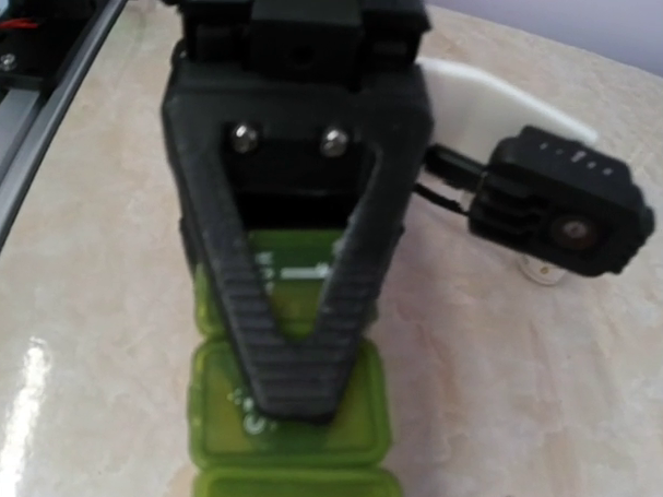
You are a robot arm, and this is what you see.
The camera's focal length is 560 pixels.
[request] Which one is more distant from the lens: the spot at column 221, row 474 or the spot at column 97, row 346?
[reply] The spot at column 97, row 346
[request] Which one is more distant from the lens: the spot at column 275, row 119 or the spot at column 184, row 426?
[reply] The spot at column 184, row 426
[request] Which one is more distant from the lens: the spot at column 566, row 51 or the spot at column 177, row 387?
[reply] The spot at column 566, row 51
[request] How far off is the spot at column 478, row 343 from whoever took this picture?
[reply] 0.299 metres
